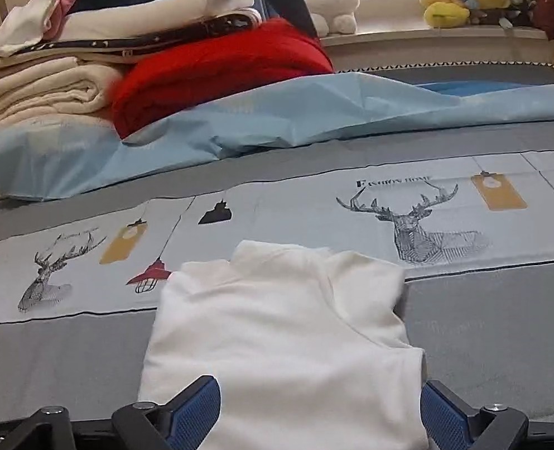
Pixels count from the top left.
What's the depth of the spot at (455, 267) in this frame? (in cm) 42.8 cm
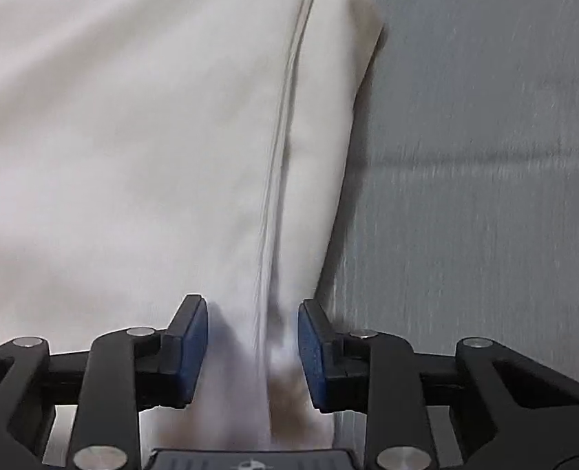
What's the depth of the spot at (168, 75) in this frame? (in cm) 17.1 cm
